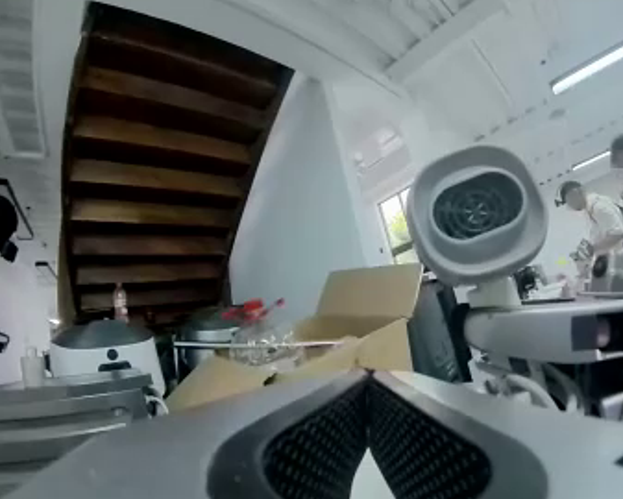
**Say the depth of the spot at x=235, y=87.**
Looks like 5.3 ft.

**Checking: how far is the spot at x=296, y=172 from my camera right now?**
5.9 ft or so.

**Estimate depth: the spot at x=222, y=281.**
8.4 ft.

**Estimate the distance between the camera and the spot at x=119, y=217.**
Roughly 5.6 ft.

**In this picture, how far from the camera is the spot at x=287, y=235?**
Estimated at 6.1 ft.

**Say the depth of the spot at x=244, y=80.**
5.1 ft from the camera.

